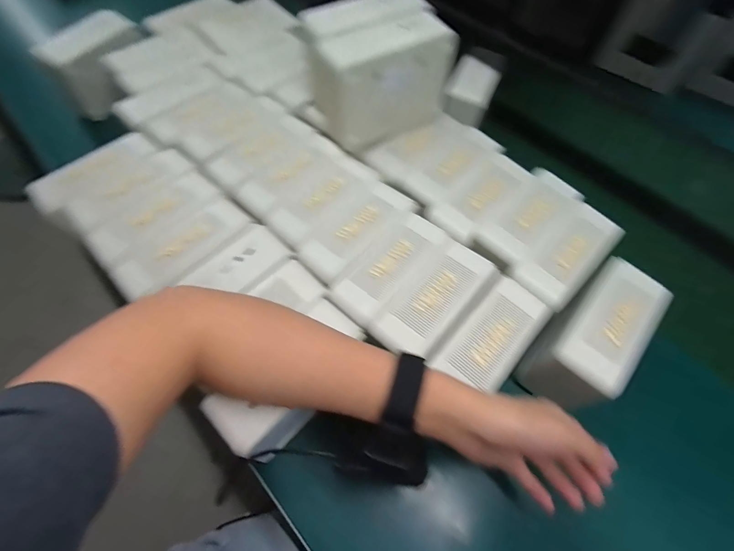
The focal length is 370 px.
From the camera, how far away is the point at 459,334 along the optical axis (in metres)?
0.33

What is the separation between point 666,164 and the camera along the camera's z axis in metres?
0.65

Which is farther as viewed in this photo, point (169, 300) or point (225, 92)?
point (225, 92)

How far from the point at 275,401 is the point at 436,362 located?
0.14 m

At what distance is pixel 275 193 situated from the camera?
405 mm

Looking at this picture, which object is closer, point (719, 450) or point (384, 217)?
point (384, 217)

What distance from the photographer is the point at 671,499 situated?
1.556 feet

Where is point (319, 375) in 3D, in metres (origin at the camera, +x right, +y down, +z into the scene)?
(-0.036, 0.076, 0.279)

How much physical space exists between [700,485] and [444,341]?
42.4 centimetres

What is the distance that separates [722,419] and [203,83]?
0.81m

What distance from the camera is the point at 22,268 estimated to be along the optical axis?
131.1 cm

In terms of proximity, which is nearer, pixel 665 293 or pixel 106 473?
pixel 106 473

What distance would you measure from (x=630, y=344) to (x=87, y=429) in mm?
399

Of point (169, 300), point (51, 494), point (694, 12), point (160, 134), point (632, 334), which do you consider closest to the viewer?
point (51, 494)

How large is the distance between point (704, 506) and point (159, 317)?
0.64 m

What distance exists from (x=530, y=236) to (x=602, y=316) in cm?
10.1

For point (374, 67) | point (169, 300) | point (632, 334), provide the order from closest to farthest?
1. point (169, 300)
2. point (632, 334)
3. point (374, 67)

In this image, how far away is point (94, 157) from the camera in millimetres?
427

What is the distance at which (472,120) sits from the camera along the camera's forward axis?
52.9 centimetres

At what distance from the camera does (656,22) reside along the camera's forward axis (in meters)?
0.62

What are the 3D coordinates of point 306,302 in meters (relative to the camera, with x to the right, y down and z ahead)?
(-0.057, 0.025, 0.342)

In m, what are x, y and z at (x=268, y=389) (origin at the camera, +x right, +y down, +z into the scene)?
(-0.072, 0.083, 0.268)

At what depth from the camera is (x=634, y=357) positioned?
0.32m
